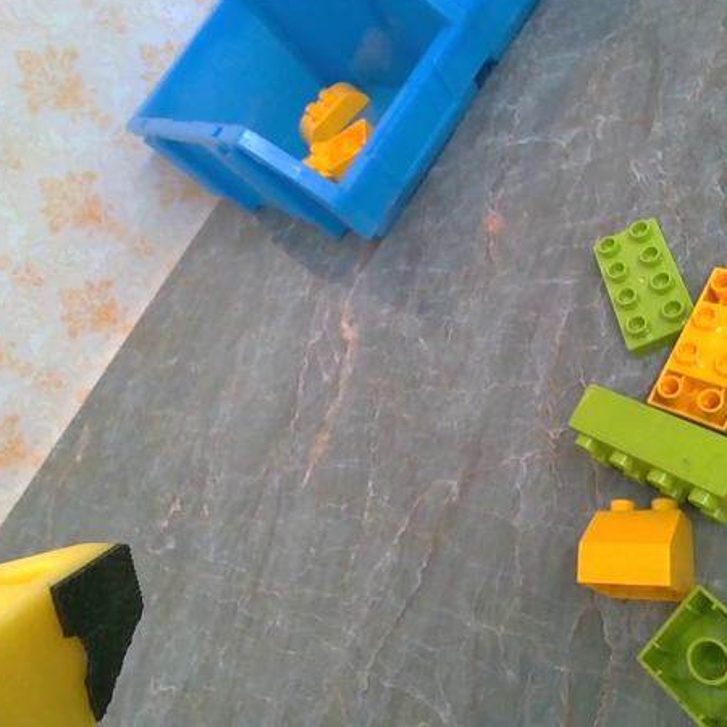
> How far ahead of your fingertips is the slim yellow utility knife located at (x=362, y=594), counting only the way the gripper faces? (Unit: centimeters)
slim yellow utility knife not found
> How far must the fingertips go to be at the orange oblong brick located at (x=719, y=348)? (Unit: centimeters)
18.4 cm
